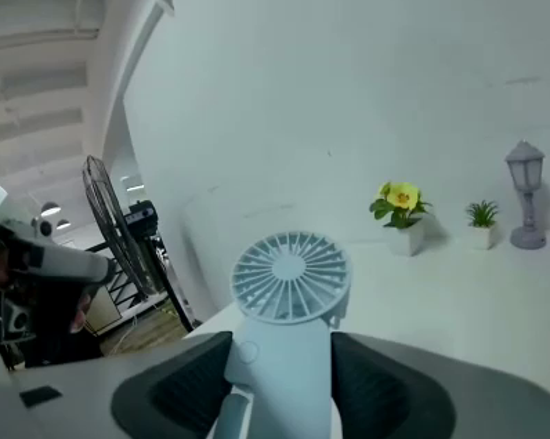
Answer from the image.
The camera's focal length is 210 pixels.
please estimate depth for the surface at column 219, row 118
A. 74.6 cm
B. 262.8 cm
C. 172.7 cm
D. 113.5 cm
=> A. 74.6 cm
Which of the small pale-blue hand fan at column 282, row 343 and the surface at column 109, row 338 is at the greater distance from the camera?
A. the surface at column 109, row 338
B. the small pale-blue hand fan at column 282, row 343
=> A. the surface at column 109, row 338
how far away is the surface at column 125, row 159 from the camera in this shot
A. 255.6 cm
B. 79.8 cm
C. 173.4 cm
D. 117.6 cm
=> A. 255.6 cm
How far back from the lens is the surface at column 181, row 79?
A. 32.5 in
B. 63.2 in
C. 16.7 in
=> A. 32.5 in
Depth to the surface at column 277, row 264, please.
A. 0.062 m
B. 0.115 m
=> B. 0.115 m
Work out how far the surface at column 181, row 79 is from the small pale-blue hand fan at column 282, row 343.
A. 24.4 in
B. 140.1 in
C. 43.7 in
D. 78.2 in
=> C. 43.7 in
